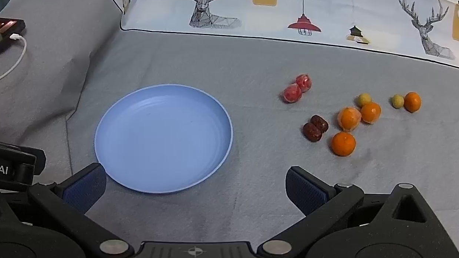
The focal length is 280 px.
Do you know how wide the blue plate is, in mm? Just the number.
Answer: 194
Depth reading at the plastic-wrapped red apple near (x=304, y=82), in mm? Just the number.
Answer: 442
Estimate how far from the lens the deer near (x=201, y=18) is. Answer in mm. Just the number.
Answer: 643
